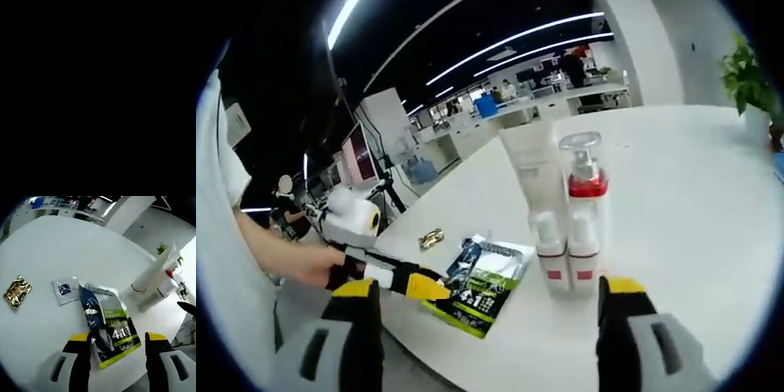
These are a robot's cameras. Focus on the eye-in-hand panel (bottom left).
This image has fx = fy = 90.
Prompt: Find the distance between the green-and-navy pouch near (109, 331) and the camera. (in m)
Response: about 0.141 meters

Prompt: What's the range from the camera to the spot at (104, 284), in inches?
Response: about 8.7 inches

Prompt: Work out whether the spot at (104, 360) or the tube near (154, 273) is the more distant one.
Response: the tube near (154, 273)

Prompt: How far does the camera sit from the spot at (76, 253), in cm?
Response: about 25.5 centimeters

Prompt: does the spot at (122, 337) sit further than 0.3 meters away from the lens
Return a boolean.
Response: false

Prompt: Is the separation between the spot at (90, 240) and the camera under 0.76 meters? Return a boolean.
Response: true

